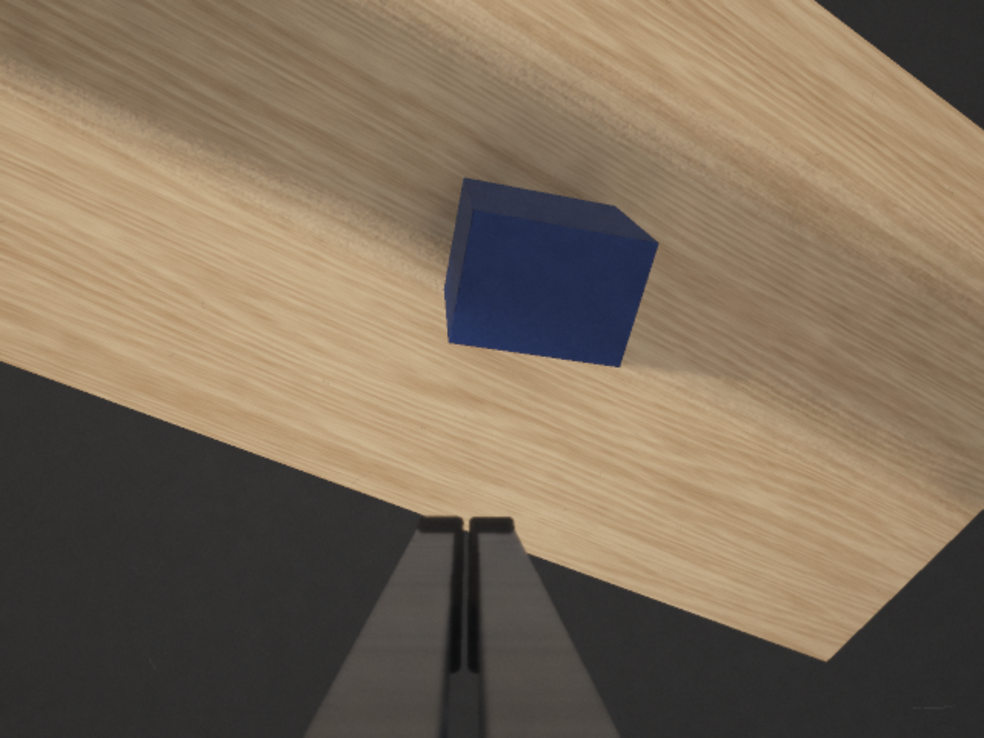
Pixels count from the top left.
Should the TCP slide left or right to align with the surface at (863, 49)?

Right

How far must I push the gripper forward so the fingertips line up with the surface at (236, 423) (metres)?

About 0.179 metres

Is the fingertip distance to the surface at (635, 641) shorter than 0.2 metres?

Nope

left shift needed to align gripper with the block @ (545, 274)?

Nope

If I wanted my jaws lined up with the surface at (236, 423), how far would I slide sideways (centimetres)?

Left by 10.4 centimetres

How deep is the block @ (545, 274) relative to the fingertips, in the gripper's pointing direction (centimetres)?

About 11.2 centimetres

